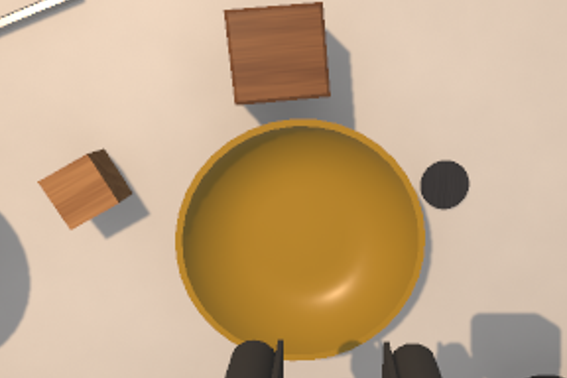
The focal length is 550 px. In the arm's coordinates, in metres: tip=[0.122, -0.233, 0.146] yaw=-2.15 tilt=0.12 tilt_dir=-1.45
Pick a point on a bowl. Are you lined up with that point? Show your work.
Bowl: at (300, 239)
Spot straight below the gripper: (306, 246)
Gap right in the picture: about -0.003 m
Gap up in the picture: about 0.004 m
Picture right, in the arm's axes = (cos(yaw), sin(yaw)) = (cos(-2.15), sin(-2.15)) = (-0.547, -0.837)
Picture up, in the arm's axes = (-sin(yaw), cos(yaw)) = (0.837, -0.547)
Move = gap right * picture right + gap up * picture up = -0.003 * (-0.547, -0.837) + 0.004 * (0.837, -0.547) = (0.005, 0.000) m
Target = tip + move = (0.122, -0.233) + (0.005, 0.000) = (0.127, -0.233) m
Distance to move = sqrt(0.005^2 + 0.000^2) = 0.005 m
Lined up (within 0.02 m)? 0.005 < 0.02, so yes
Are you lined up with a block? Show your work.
Block: at (278, 54)
Spot straight below the gripper: (306, 246)
Gap right in the picture: about -0.014 m
Gap up in the picture: about 0.087 m
Picture right, in the arm's axes = (cos(yaw), sin(yaw)) = (cos(-2.15), sin(-2.15)) = (-0.547, -0.837)
Picture up, in the arm's axes = (-sin(yaw), cos(yaw)) = (0.837, -0.547)
Move = gap right * picture right + gap up * picture up = -0.014 * (-0.547, -0.837) + 0.087 * (0.837, -0.547) = (0.080, -0.036) m
Target = tip + move = (0.122, -0.233) + (0.080, -0.036) = (0.202, -0.269) m
Distance to move = sqrt(0.080^2 + (-0.036)^2) = 0.088 m
Lined up (within 0.02 m)? 0.088 >= 0.02, so no
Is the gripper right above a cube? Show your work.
Cube: at (85, 188)
Spot straight below the gripper: (306, 246)
Gap right in the picture: about -0.095 m
Gap up in the picture: about 0.032 m
Picture right, in the arm's axes = (cos(yaw), sin(yaw)) = (cos(-2.15), sin(-2.15)) = (-0.547, -0.837)
Picture up, in the arm's axes = (-sin(yaw), cos(yaw)) = (0.837, -0.547)
Move = gap right * picture right + gap up * picture up = -0.095 * (-0.547, -0.837) + 0.032 * (0.837, -0.547) = (0.079, 0.062) m
Target = tip + move = (0.122, -0.233) + (0.079, 0.062) = (0.201, -0.171) m
Distance to move = sqrt(0.079^2 + 0.062^2) = 0.100 m
Lined up (within 0.02 m)? 0.100 >= 0.02, so no
